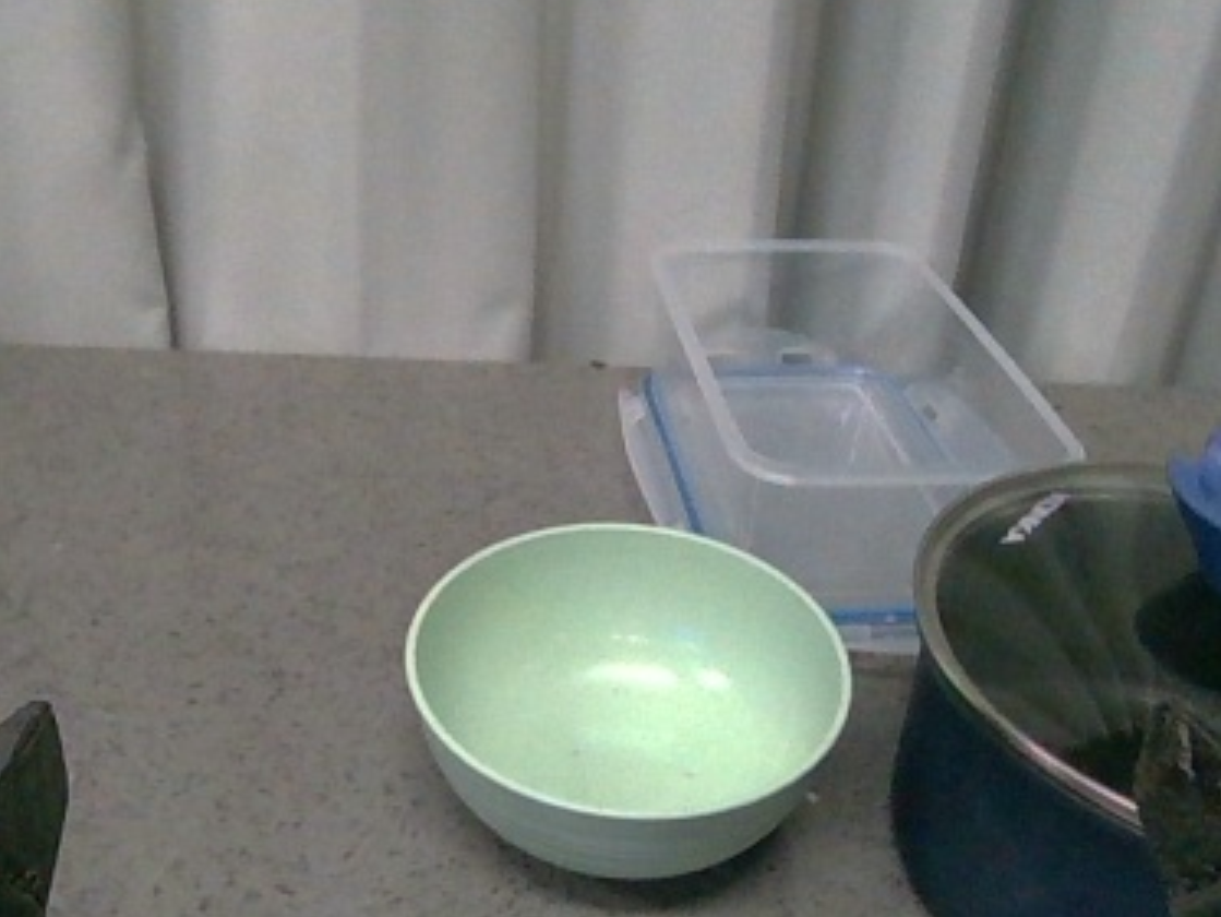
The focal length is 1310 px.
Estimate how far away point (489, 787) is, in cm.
35.7
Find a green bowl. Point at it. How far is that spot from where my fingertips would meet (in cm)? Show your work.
Where the fingertips would meet: at (572, 735), depth ≈ 10.0 cm
Green bowl: at (633, 689), depth ≈ 44.9 cm
Forward = object depth − fingertip depth = 44.9 − 10.0 = 34.9 cm
Right of the fingertips ≈ 4.8 cm
Down from the fingertips ≈ 6.2 cm
Total distance = √(forward² + right² + down²) = √(34.9² + 4.8² + 6.2²) = 35.8 cm
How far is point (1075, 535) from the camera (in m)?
0.400
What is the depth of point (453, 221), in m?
0.648
